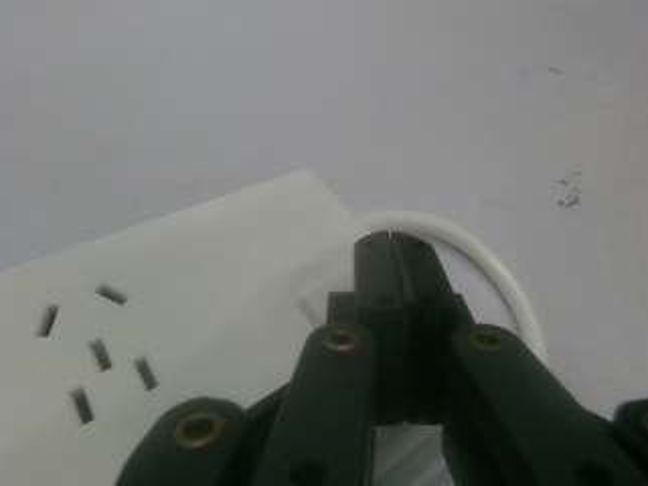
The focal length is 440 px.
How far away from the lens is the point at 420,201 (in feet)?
0.579

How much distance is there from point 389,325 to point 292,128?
14.1 centimetres

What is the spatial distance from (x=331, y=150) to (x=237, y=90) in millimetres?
61

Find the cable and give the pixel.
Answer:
(499,278)

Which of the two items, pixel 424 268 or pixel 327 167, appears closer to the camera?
pixel 424 268

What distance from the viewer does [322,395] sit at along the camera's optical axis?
6.0cm

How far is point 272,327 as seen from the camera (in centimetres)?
10.6

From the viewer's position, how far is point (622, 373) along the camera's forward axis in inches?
5.27

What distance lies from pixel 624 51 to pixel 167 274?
352 millimetres

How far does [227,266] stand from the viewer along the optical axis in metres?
0.116

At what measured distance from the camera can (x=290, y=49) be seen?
0.247m

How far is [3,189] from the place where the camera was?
15.8cm

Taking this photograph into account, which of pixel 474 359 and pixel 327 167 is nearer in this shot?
pixel 474 359

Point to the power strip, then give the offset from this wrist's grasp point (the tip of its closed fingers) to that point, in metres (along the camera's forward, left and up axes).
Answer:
(120, 325), offset (-0.009, 0.063, -0.012)

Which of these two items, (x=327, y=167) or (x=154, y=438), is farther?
(x=327, y=167)

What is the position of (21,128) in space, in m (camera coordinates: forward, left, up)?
(0.180, 0.121, 0.046)

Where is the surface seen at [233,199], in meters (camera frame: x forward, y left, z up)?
(0.134, 0.027, 0.013)

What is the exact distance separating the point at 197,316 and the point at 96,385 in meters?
0.025

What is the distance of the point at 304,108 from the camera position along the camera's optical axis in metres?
0.211
